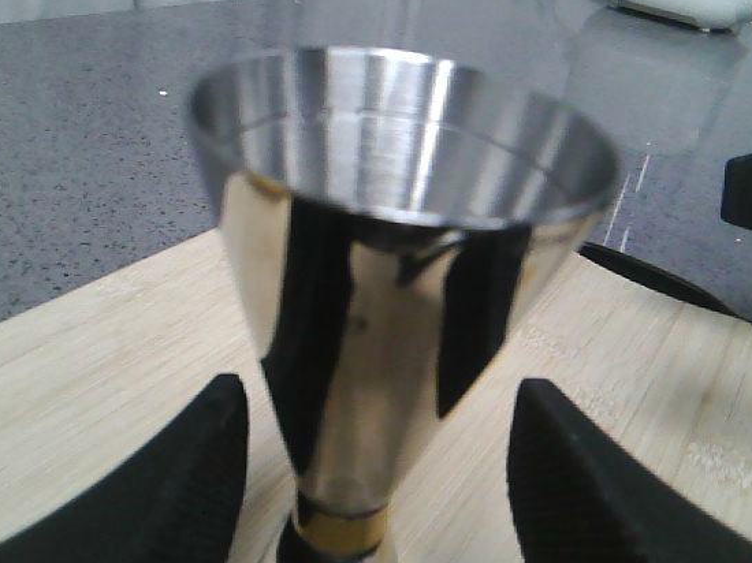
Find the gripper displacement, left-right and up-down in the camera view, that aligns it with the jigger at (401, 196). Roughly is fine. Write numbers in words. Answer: Right: zero centimetres / up: five centimetres
